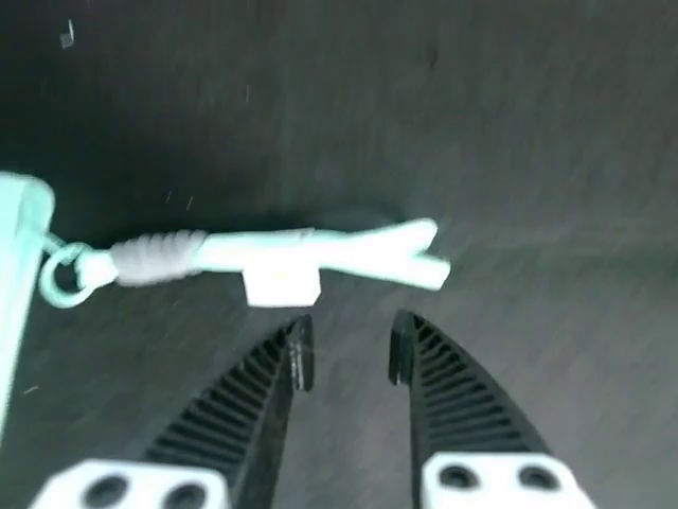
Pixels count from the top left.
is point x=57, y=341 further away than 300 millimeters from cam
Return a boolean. False
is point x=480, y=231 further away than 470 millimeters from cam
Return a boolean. False
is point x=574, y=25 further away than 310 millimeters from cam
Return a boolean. False
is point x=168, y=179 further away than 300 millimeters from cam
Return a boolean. False
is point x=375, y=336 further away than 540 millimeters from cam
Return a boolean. False
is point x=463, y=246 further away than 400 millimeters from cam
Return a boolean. False
